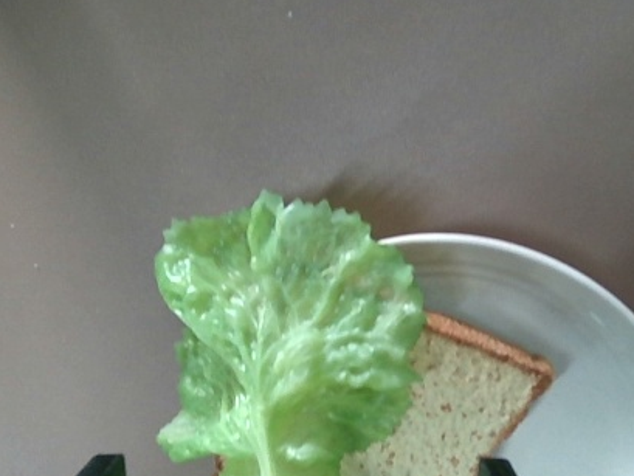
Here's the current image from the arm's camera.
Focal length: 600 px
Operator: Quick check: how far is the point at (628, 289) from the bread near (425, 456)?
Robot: 10.8 cm
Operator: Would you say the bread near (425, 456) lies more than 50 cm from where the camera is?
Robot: no
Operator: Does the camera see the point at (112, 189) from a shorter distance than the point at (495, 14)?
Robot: no
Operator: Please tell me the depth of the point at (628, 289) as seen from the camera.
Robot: 23.5 cm
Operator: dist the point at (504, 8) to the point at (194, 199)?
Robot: 16.3 cm
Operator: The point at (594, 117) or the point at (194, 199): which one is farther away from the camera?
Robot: the point at (194, 199)
